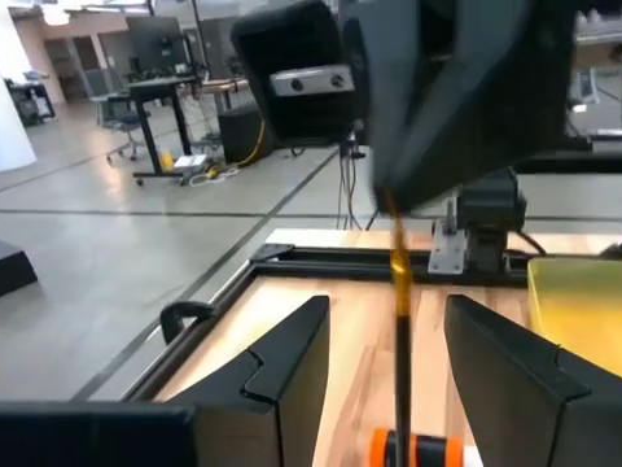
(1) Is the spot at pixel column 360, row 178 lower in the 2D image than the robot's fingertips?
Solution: No.
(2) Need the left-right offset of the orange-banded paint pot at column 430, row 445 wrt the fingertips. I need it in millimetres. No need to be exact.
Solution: Right: 55 millimetres.
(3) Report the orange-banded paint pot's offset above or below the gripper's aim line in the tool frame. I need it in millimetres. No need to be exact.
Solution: Down: 226 millimetres.
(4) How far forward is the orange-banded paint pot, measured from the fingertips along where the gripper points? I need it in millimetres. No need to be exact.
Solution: Approximately 172 millimetres.
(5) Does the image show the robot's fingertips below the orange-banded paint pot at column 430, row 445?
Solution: No.
